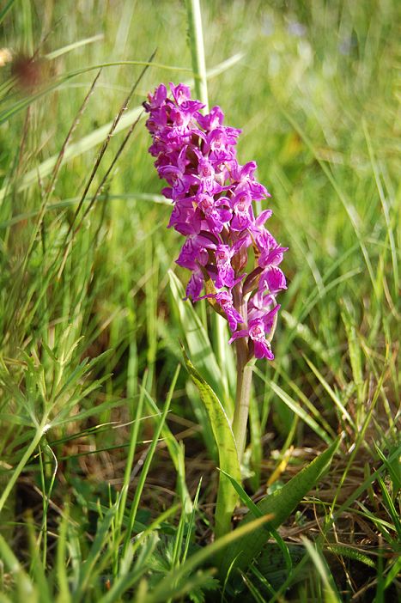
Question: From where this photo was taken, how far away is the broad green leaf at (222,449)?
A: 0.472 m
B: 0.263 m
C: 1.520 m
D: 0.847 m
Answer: B

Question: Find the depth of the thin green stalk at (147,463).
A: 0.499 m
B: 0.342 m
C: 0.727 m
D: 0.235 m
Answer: D

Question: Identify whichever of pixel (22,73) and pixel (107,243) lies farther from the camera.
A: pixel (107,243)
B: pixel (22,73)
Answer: A

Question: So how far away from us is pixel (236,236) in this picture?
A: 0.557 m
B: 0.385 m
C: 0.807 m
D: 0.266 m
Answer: D

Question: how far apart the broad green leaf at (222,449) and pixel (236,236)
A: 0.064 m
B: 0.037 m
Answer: A

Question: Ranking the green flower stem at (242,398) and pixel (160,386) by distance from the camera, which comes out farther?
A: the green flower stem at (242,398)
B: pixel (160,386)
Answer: B

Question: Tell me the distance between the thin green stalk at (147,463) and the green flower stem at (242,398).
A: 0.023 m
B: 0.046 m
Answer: B

